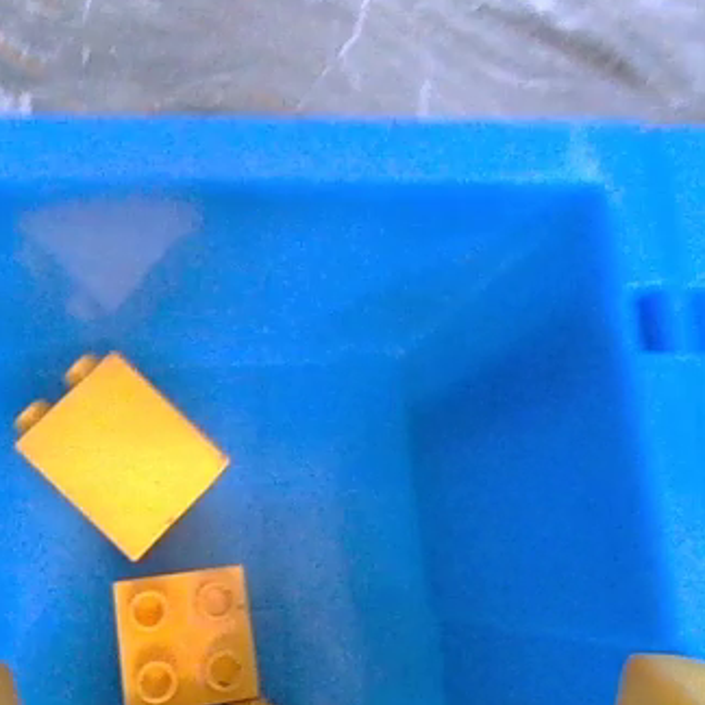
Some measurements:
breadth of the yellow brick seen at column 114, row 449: 3.8 cm.
